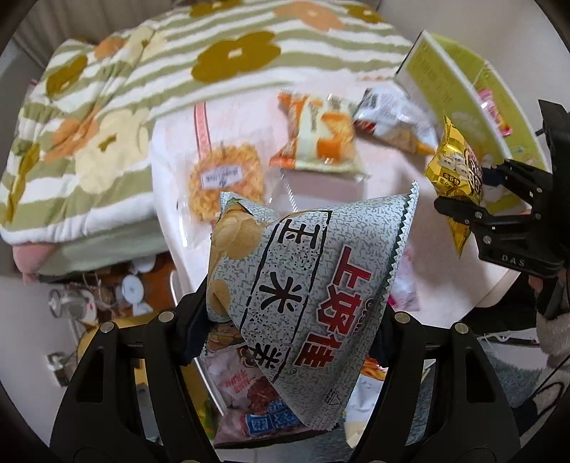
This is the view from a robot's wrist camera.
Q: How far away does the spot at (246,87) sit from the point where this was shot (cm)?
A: Depth: 45.4cm.
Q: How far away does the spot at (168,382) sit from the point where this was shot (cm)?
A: Depth: 4.2cm.
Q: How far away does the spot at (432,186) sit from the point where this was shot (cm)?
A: Depth: 26.8cm.
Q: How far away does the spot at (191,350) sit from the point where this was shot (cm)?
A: Depth: 6.6cm.
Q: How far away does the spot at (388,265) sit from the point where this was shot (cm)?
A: Depth: 7.3cm.
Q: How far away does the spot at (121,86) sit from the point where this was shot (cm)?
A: Depth: 48.0cm.
